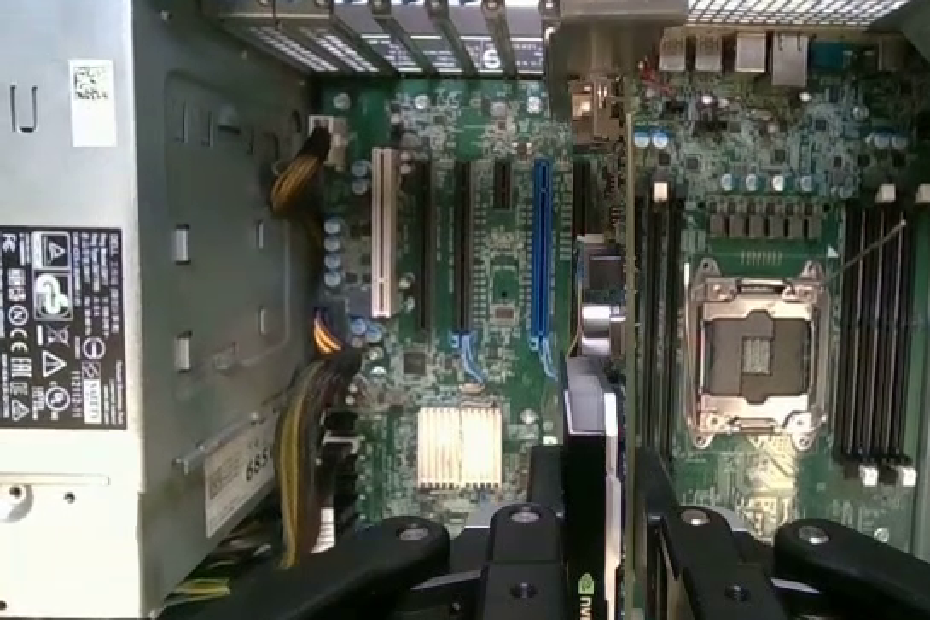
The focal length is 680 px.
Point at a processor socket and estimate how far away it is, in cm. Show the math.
Position in the image: (756, 330)
Edge pixels: (755, 432), (758, 278)
Apparent size = √((758 - 755)² + (432 - 278)²) = 154 px
Physical size ≈ 8.2 cm
Depth = focal length × physical size / apparent size = 680 × 8.2 / 154 = 36.2 cm
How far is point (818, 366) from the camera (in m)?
0.36
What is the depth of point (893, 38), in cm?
32.0
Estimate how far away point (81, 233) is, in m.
0.21
